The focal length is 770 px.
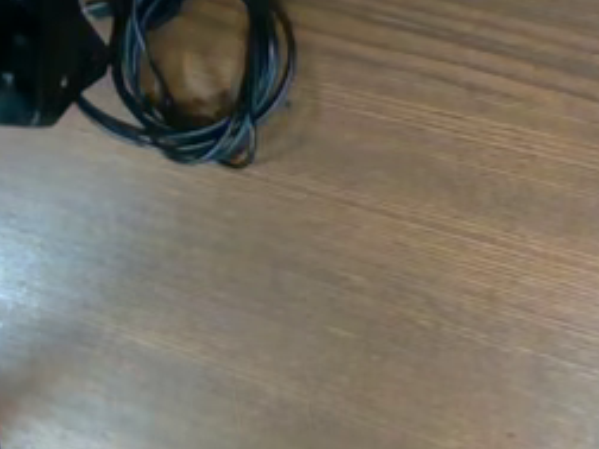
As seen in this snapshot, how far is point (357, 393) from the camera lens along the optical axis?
1.283ft

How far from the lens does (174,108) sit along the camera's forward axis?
410 millimetres

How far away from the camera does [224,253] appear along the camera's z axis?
0.41 meters

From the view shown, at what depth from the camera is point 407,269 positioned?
37.5cm

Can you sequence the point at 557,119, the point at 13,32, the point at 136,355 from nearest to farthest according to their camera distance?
1. the point at 13,32
2. the point at 557,119
3. the point at 136,355

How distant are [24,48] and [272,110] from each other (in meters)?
0.13

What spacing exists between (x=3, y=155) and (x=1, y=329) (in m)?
0.10

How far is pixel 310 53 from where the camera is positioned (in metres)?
0.38

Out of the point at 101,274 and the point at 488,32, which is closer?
the point at 488,32

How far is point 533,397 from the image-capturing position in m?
0.36

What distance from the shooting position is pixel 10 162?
44.9 cm

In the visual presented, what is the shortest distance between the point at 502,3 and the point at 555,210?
9.9 centimetres

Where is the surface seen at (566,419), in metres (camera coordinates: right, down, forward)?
(0.126, 0.091, 0.356)

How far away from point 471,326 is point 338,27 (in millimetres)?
159

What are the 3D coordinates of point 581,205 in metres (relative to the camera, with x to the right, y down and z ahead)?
(0.130, -0.009, 0.344)

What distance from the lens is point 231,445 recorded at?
419 millimetres

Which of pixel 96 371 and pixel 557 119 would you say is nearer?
pixel 557 119
